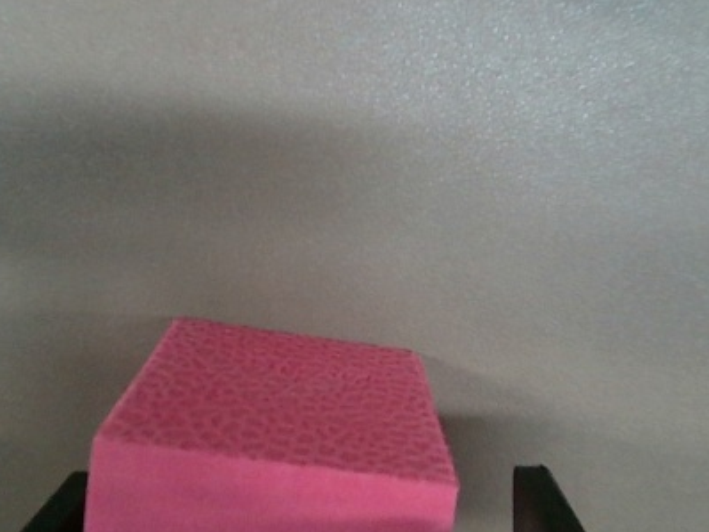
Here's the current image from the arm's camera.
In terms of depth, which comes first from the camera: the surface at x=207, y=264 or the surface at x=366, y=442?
The surface at x=366, y=442
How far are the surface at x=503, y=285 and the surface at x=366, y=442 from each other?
61 millimetres
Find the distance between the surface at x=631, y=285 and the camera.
166 millimetres
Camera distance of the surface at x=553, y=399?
172 millimetres
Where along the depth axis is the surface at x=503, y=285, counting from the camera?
165 millimetres
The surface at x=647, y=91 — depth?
155 millimetres
